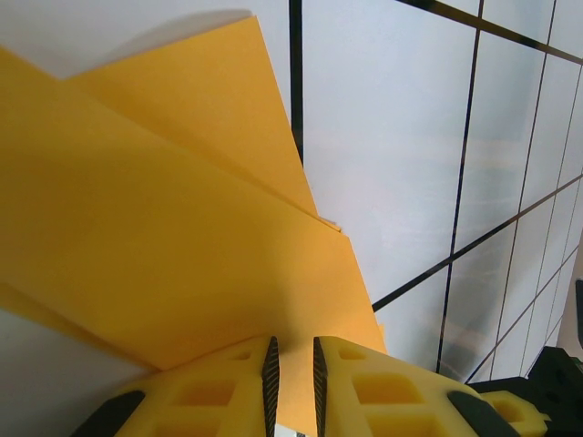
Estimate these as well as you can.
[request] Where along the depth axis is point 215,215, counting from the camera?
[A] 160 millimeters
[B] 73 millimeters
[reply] B
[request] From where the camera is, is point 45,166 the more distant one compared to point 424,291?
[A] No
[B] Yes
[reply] A
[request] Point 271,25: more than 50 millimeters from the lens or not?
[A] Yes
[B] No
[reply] A
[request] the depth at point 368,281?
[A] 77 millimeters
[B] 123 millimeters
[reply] B
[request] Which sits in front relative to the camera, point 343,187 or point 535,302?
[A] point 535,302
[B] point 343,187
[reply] B
